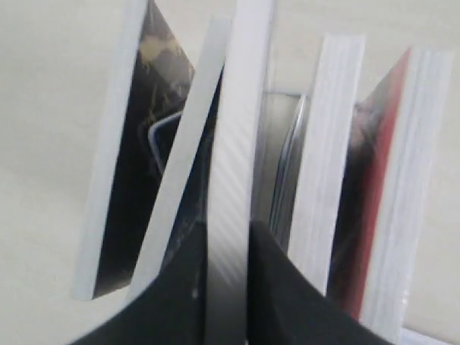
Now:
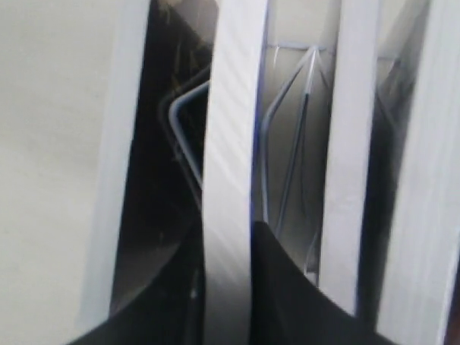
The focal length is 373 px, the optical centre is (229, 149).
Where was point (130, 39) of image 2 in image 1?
[120, 84]
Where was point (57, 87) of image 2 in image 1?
[42, 117]
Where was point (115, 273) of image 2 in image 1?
[101, 253]
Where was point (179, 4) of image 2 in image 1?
[156, 59]
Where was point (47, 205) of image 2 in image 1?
[27, 223]
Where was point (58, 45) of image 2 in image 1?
[45, 79]
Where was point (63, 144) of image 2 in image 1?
[45, 167]
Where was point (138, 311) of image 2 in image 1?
on the gripper
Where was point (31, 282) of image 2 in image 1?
[7, 296]
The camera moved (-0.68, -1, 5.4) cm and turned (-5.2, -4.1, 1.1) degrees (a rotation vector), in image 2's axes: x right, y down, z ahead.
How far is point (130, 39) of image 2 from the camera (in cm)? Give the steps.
Match in image 1: (120, 84)
Lens distortion: small
With the camera's turn undone = (120, 84) rotated by (5.2, 4.1, -1.1) degrees = (145, 52)
Parallax in x = 145 - 130 = 15 px
Pixels from centre = 145 - 229 = -84 px
Depth = (focal length · move right - pixels from centre · move ahead) / parallax = (373 · (-0.68) - (-84) · 5.4) / 15 = (-253.64 - (-453.6)) / 15 = 199.96 / 15 = 13.3 cm
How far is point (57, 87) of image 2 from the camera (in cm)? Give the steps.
Match in image 1: (42, 117)
Lens distortion: small
With the camera's turn undone = (42, 117) rotated by (5.2, 4.1, -1.1) degrees = (72, 87)
Parallax in x = 72 - 57 = 15 px
Pixels from centre = 72 - 229 = -157 px
Depth = (focal length · move right - pixels from centre · move ahead) / parallax = (373 · (-0.68) - (-157) · 5.4) / 15 = (-253.64 - (-847.8)) / 15 = 594.16 / 15 = 39.6 cm
